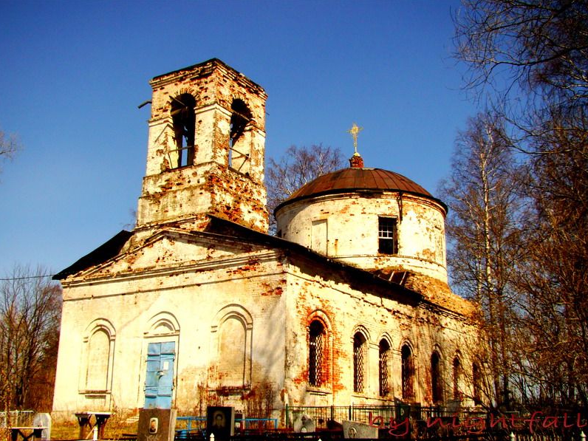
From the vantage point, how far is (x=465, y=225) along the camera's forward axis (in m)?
24.5

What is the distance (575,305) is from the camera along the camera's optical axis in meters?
9.98

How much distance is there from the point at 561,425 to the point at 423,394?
1069 cm

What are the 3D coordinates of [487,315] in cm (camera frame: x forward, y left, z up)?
(2047, -621, -306)

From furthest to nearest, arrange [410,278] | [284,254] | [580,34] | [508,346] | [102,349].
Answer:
[410,278]
[102,349]
[284,254]
[508,346]
[580,34]

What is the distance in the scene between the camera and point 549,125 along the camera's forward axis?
29.7 feet

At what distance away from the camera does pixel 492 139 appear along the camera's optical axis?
22.9m

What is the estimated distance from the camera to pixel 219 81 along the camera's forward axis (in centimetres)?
1955

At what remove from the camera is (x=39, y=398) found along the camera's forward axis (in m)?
37.3

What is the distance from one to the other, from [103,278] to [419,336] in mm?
10404

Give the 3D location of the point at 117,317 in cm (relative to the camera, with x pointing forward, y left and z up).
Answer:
(1821, 504, -277)

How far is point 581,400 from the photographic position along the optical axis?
10801 mm

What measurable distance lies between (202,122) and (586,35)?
1302cm

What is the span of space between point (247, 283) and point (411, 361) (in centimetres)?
739

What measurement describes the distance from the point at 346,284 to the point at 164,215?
18.9 ft

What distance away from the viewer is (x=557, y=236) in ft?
34.1

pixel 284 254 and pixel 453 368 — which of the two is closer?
pixel 284 254

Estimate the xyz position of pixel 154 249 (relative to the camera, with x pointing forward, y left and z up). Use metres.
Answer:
(18.15, 3.99, -0.82)

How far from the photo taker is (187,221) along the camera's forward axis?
18075mm

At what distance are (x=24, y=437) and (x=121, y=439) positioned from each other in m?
2.05

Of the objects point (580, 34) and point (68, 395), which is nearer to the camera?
point (580, 34)

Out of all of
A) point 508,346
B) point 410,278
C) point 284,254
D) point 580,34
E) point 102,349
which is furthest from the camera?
point 410,278

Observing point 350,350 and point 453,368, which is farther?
point 453,368
